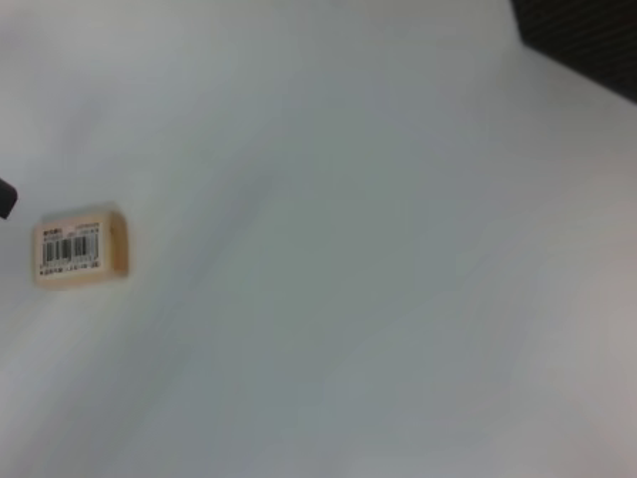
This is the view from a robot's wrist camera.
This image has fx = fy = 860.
Please report the distance between the lens and the tan eraser.
=> About 12.2 inches.
How wide is the tan eraser, for grasping purposes?
=> About 1.0 inches.
